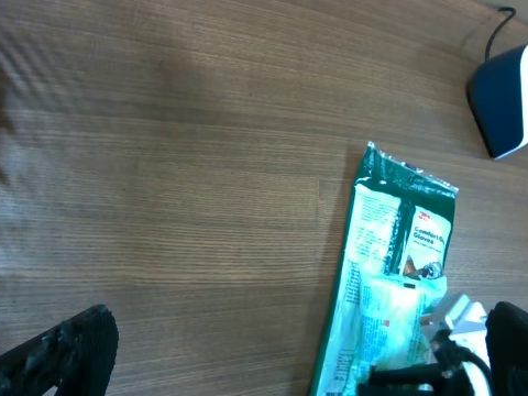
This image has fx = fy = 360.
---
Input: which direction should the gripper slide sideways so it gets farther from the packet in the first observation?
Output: left
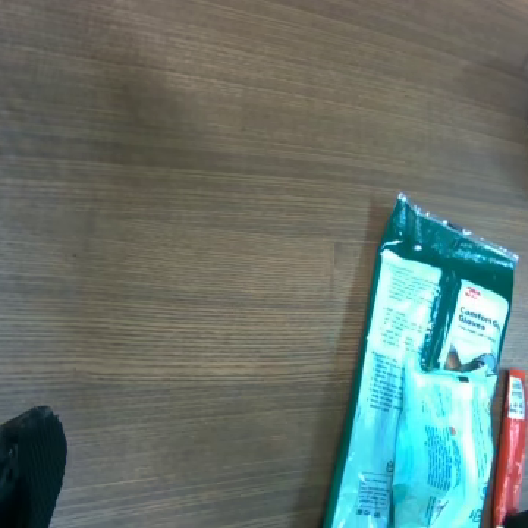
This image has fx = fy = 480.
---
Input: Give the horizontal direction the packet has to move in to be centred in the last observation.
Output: left
